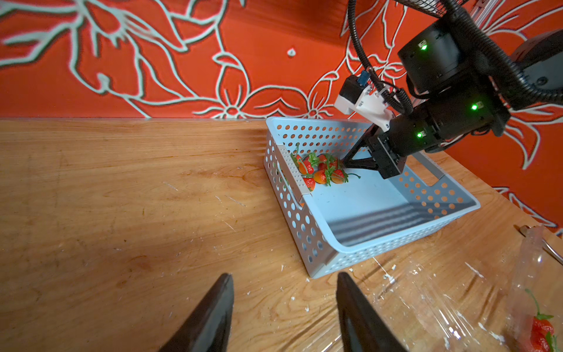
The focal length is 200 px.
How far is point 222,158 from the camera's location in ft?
1.087

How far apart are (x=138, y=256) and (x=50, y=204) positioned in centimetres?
11.3

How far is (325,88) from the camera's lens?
1.691 ft

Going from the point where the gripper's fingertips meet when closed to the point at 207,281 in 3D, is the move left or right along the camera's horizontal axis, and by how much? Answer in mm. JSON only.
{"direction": "left", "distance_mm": 78}

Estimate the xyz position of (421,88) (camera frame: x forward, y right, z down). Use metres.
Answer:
(0.231, 0.161, -0.090)

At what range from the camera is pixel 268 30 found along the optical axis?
0.370m

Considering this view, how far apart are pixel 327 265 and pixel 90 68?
0.416 m

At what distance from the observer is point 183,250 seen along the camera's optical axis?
215 mm

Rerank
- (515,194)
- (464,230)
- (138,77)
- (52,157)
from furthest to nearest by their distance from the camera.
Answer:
1. (515,194)
2. (464,230)
3. (138,77)
4. (52,157)

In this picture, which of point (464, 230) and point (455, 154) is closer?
point (464, 230)

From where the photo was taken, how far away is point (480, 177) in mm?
619

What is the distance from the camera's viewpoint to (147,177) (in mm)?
266

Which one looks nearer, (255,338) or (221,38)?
(255,338)

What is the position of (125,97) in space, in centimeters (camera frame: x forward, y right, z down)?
(33.5, -26.9, -11.7)

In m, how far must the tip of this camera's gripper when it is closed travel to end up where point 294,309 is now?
0.139

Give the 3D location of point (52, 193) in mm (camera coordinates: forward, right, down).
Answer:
(218, -257, 24)

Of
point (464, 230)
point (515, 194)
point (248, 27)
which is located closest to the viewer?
point (248, 27)

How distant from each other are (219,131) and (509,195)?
2.678 feet

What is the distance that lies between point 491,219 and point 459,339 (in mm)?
333

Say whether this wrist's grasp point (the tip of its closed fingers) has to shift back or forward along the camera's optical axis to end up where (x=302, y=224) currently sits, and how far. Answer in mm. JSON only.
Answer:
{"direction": "forward", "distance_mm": 138}

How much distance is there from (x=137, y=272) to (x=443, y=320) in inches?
13.86

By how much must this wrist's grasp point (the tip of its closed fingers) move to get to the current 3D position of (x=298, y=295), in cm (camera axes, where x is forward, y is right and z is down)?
(12.1, 1.6, 7.7)

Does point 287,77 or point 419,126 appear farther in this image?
point 287,77

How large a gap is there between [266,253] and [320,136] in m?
0.213

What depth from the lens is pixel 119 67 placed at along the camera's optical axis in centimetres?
30.8

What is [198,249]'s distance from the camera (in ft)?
0.723

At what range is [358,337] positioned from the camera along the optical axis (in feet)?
0.224
